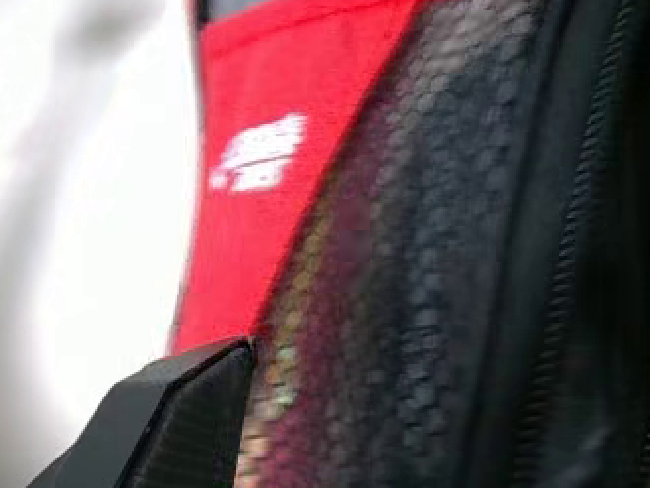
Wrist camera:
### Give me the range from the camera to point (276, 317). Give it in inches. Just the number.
5

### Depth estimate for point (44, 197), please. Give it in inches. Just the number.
13

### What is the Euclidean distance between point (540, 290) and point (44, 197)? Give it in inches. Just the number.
11

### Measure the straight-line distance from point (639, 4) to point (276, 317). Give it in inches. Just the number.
3

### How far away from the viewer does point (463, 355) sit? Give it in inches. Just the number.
4

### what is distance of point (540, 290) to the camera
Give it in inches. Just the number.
3

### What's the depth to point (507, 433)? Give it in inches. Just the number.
3

